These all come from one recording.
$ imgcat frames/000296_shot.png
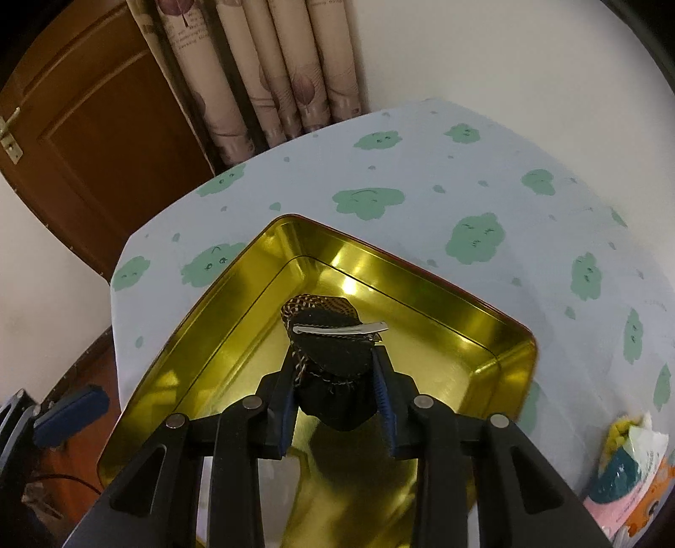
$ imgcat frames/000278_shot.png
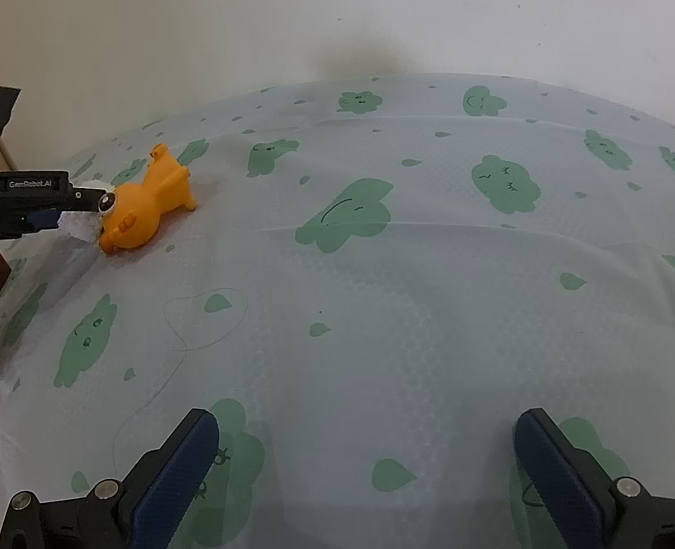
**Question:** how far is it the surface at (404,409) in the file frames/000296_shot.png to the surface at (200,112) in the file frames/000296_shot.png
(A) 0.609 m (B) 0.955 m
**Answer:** (A)

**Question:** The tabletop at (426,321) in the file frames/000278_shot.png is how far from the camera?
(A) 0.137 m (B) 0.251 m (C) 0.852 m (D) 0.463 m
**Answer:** (A)

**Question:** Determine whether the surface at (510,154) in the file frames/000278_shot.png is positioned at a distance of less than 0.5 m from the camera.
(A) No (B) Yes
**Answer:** (B)

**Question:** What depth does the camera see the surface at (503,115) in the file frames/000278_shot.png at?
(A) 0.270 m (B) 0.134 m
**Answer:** (A)

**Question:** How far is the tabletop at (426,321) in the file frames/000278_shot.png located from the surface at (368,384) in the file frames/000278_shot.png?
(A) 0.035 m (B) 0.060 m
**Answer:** (A)

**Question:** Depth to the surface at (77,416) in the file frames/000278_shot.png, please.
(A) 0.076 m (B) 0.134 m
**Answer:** (B)

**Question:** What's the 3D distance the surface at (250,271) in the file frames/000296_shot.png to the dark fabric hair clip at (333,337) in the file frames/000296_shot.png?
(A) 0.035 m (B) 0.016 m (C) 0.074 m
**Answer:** (C)

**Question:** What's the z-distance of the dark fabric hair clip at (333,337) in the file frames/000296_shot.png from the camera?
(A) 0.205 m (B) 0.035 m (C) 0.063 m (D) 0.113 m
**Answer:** (D)

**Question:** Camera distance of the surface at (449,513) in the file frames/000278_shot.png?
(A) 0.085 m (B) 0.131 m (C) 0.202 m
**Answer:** (A)

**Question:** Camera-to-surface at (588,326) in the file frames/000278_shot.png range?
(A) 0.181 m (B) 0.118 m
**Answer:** (B)

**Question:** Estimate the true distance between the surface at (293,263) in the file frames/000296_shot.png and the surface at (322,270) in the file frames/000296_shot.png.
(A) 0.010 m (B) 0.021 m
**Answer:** (B)

